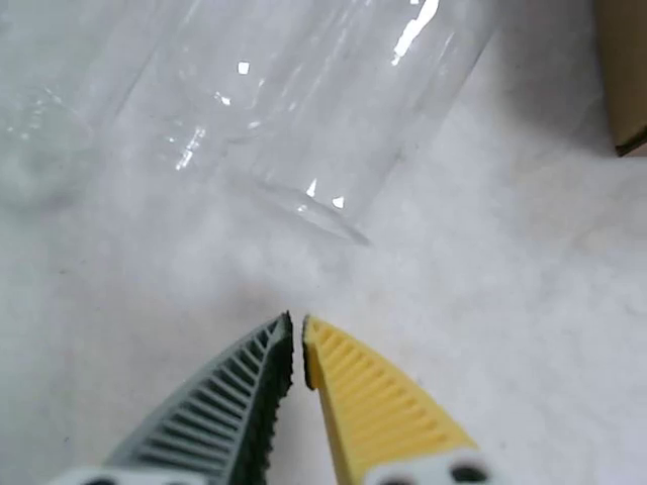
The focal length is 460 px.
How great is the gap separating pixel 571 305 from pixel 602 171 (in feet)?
0.148

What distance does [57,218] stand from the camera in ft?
0.526

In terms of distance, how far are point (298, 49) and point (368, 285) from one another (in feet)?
0.296

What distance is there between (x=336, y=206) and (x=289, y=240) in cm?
1.9

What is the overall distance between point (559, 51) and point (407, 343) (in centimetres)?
11.3

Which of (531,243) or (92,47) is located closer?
(531,243)

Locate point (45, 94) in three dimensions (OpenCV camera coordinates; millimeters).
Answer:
(-105, -56, 172)

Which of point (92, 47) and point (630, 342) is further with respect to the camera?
point (92, 47)

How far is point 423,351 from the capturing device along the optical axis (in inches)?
5.56

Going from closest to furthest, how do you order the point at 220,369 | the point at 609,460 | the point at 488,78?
the point at 220,369 → the point at 609,460 → the point at 488,78

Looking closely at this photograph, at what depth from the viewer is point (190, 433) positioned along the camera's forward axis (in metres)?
0.084

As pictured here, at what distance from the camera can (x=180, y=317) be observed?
0.150 metres

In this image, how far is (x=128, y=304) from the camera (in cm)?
15.2

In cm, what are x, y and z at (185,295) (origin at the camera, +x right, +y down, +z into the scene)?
(-4.6, 1.7, 15.1)

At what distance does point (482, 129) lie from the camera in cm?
15.4

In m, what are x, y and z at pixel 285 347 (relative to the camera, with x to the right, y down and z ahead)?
(-0.010, 0.027, 0.117)

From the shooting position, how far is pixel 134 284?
15.3 centimetres

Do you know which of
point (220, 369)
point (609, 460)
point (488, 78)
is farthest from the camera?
point (488, 78)

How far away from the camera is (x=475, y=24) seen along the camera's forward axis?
163 millimetres

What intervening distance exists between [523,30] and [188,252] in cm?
14.0

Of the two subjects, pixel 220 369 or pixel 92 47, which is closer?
pixel 220 369

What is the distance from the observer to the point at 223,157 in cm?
16.0

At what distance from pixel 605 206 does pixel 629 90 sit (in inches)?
1.43
